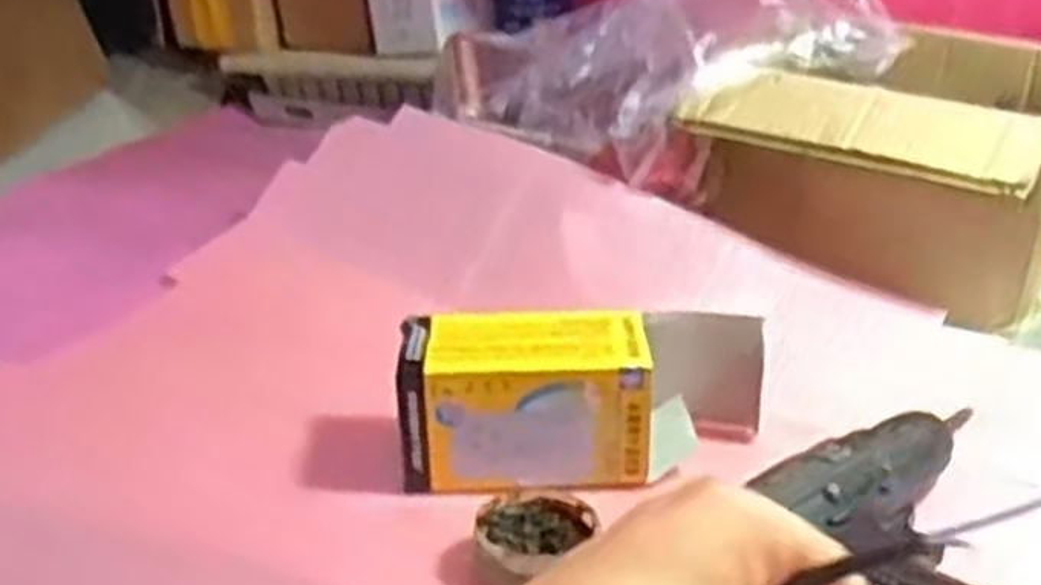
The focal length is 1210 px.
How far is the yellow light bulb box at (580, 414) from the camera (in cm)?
60.1
